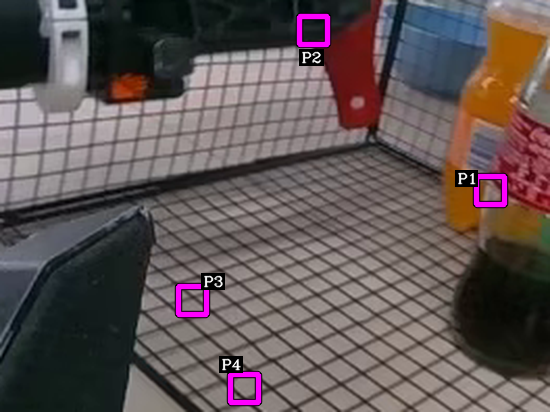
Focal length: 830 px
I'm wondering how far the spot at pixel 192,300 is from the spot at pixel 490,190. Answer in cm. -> 12.8cm
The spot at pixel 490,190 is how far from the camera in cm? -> 31.7cm
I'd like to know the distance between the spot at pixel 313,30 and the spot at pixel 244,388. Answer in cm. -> 13.6cm
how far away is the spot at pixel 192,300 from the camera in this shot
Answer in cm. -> 34.2cm
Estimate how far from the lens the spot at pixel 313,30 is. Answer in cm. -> 31.4cm
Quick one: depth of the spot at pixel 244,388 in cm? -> 30.0cm
